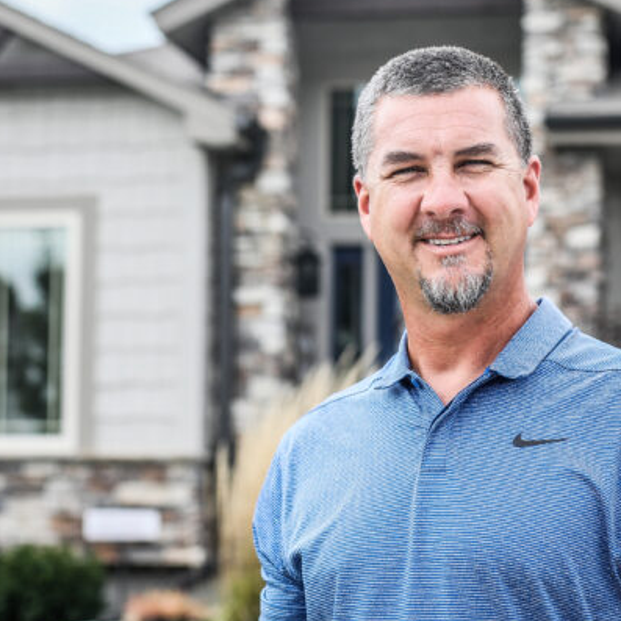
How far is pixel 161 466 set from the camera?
856cm

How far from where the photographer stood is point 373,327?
10098 mm

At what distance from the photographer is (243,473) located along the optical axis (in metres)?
4.87

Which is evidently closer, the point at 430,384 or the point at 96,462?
the point at 430,384

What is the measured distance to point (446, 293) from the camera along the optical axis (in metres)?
1.66

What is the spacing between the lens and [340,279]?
10221mm

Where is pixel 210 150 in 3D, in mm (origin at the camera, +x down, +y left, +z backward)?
(-1133, 711, -8809)

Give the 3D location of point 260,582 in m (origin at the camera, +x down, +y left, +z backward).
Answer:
(1.04, 0.19, -4.75)

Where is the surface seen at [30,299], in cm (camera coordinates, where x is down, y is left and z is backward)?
(-8, 199, -887)

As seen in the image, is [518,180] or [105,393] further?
[105,393]

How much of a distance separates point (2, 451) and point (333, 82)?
3.99m

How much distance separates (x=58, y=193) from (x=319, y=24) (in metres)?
2.63

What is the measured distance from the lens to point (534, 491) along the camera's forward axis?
1461mm

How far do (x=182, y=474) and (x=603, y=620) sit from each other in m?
7.25

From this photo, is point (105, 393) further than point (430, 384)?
Yes

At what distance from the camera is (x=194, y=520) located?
8447 millimetres

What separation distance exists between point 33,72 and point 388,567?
779 cm

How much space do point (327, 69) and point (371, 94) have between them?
862cm

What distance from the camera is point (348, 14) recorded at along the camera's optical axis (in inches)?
363

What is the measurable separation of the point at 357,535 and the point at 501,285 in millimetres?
388

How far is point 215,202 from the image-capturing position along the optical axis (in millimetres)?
8916
